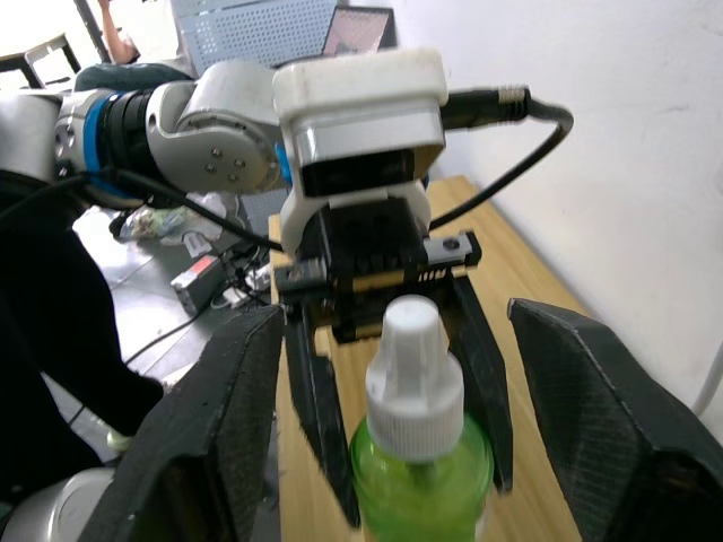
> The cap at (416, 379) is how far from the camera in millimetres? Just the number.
104
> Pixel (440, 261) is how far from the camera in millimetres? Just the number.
159
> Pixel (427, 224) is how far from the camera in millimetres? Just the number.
184
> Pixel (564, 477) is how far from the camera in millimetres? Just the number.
79
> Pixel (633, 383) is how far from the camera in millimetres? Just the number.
67
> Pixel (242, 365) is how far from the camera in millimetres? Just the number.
74
